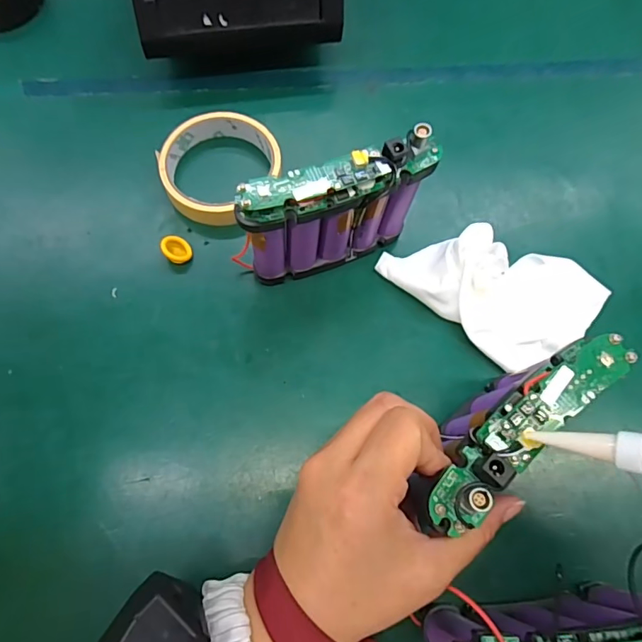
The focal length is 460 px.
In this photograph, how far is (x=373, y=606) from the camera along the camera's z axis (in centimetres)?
19.3

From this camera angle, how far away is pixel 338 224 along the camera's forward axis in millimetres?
283

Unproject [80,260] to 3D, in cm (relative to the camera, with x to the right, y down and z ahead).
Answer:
(-17.6, -4.4, 32.1)

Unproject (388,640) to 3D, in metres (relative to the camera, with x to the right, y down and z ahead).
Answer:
(0.035, 0.171, 0.248)

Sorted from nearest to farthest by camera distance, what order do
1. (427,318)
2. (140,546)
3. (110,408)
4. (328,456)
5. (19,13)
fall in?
1. (328,456)
2. (140,546)
3. (110,408)
4. (427,318)
5. (19,13)

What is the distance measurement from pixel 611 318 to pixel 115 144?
385 mm

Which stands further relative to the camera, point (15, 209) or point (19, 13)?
point (19, 13)

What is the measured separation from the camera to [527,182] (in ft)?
1.203

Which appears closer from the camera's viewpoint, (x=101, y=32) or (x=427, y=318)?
(x=427, y=318)

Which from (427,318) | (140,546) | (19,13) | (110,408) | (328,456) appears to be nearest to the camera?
(328,456)

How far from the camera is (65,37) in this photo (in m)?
0.395

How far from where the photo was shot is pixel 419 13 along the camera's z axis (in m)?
0.422

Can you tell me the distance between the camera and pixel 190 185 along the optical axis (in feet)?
1.163

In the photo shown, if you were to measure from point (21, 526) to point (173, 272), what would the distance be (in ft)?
0.615

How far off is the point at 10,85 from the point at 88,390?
11.01 inches

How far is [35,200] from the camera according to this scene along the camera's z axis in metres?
0.337

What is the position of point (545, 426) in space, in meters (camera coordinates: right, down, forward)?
(0.095, 0.046, 0.209)

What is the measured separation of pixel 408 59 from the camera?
1.320 ft

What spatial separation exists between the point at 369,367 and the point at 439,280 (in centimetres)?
7.3

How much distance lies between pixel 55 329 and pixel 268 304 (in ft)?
0.489

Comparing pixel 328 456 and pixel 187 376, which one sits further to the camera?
pixel 187 376

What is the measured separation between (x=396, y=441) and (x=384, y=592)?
64 millimetres

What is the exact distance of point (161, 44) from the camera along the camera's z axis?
34.6cm
